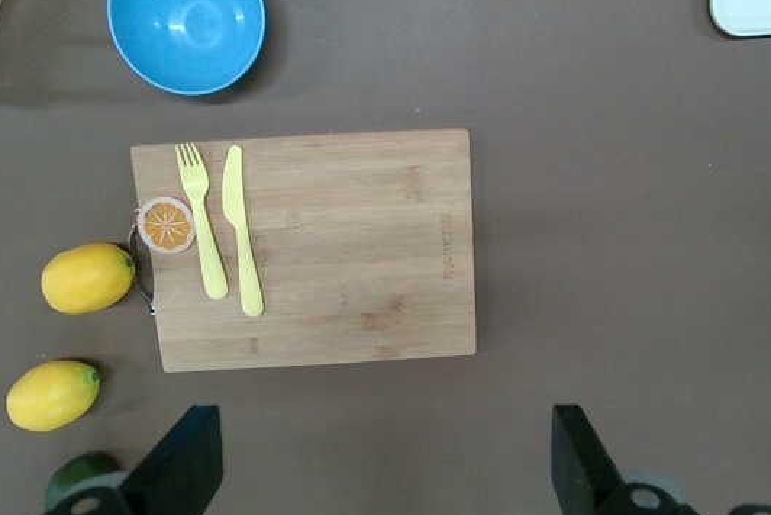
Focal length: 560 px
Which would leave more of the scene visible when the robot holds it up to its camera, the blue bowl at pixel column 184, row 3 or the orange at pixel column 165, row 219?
The orange.
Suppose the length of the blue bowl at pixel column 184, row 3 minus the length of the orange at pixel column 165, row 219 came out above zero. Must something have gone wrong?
No.
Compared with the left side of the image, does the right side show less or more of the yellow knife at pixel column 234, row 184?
Less.
